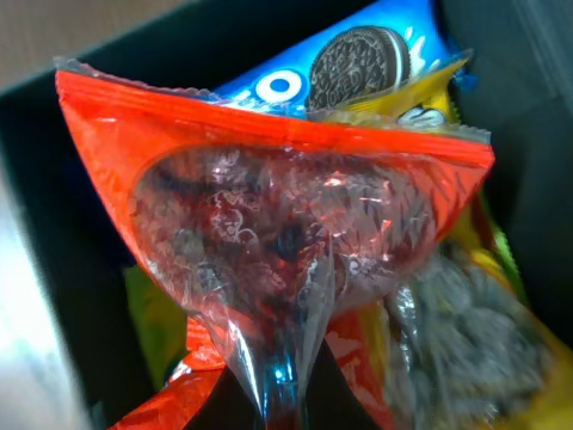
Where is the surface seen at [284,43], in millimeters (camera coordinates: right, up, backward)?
(-1, 70, -158)

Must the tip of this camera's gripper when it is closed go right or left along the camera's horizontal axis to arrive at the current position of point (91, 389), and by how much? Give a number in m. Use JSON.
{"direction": "left", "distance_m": 0.063}

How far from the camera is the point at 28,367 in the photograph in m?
0.217

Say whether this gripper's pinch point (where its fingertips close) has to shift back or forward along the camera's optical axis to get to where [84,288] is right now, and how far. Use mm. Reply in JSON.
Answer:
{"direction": "forward", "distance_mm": 52}

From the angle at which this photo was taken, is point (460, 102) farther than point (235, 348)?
Yes

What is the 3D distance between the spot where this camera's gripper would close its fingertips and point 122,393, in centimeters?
8.3

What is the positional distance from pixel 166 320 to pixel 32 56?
17.5 cm

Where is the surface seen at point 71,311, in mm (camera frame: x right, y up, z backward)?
(-77, -34, -135)

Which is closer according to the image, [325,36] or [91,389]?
[91,389]

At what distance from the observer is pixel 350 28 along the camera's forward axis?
5.87 inches

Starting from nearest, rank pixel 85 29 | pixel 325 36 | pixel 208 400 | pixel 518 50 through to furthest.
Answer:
pixel 208 400
pixel 518 50
pixel 325 36
pixel 85 29

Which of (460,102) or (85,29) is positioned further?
(85,29)

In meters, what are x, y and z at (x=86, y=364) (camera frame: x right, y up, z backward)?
(-0.069, -0.052, -0.131)

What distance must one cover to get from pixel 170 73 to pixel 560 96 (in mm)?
135

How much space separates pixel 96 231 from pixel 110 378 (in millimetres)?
63

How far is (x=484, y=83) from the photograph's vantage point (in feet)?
0.482

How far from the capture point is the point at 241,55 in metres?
0.156

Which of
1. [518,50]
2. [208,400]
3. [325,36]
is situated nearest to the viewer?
[208,400]

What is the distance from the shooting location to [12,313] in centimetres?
21.9

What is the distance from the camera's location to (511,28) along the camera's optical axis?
0.126m

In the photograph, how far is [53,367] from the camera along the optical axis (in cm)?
21.6

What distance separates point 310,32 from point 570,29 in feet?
0.286

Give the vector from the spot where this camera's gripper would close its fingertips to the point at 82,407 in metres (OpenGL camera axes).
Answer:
(-0.063, -0.029, -0.029)

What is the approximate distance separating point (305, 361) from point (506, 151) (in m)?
0.128

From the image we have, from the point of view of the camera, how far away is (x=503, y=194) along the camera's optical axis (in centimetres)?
16.3

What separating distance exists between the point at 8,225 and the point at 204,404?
220 mm

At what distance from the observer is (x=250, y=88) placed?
0.153 meters
